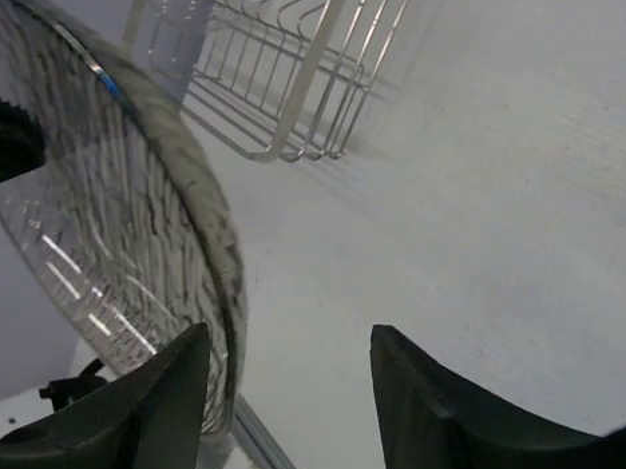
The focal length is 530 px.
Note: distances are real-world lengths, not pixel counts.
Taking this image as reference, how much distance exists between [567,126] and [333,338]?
251 mm

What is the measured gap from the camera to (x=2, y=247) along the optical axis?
2.260 ft

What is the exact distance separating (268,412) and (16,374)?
506 mm

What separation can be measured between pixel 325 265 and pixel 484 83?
0.664 feet

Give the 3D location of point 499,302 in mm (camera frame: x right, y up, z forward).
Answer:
(130, -48, 368)

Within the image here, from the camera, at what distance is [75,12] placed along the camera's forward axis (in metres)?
0.609

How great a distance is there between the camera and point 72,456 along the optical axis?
5.8 centimetres

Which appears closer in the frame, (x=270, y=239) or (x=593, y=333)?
(x=593, y=333)

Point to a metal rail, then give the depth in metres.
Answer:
(288, 468), 0.493 metres

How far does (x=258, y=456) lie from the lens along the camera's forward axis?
0.520 m

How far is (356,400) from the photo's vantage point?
44.6 centimetres

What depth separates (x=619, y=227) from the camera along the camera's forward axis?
1.056 feet

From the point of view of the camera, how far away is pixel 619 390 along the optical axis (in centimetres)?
31.2

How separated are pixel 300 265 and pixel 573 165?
0.256 m

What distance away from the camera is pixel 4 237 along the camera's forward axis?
68.3 centimetres

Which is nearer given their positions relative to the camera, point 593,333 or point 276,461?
point 593,333

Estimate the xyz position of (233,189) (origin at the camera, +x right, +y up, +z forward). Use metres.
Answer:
(-0.090, 0.051, 0.596)

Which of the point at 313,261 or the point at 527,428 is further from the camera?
the point at 313,261

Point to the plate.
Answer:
[87, 187]
